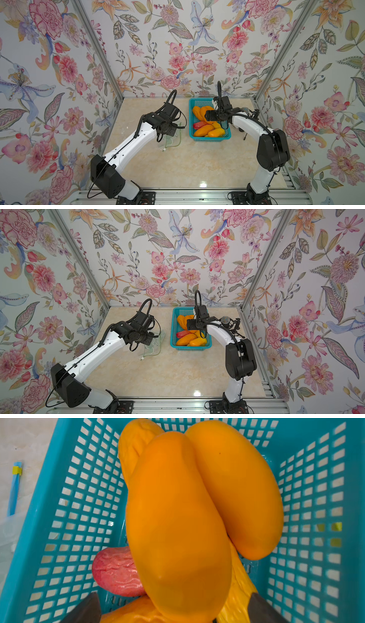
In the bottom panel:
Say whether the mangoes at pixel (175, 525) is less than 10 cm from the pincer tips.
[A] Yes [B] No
[A] Yes

